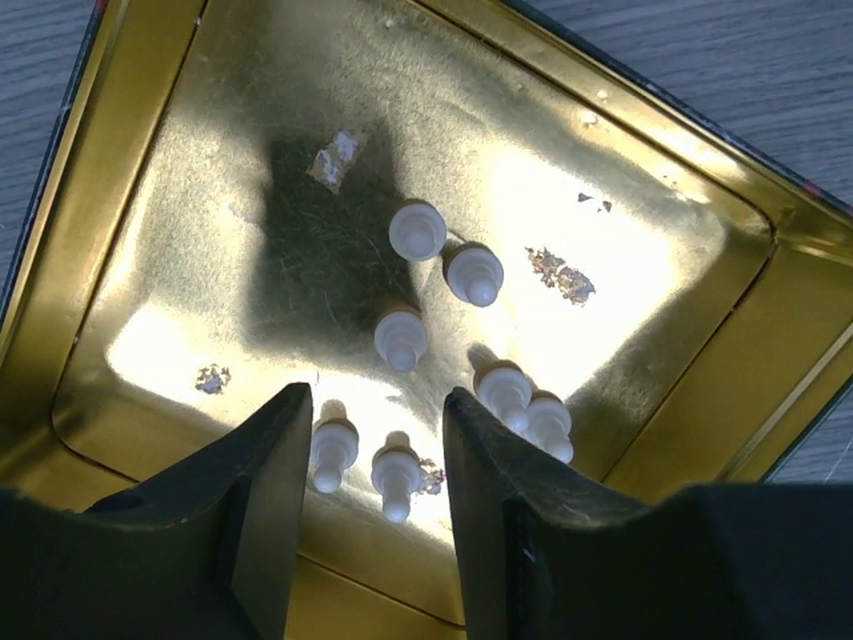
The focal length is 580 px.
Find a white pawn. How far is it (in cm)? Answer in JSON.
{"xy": [335, 446], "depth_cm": 18.0}
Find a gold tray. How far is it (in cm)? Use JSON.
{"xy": [708, 292], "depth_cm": 16.8}
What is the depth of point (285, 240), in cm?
16.7
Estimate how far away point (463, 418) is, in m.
0.114
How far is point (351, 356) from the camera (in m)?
0.177
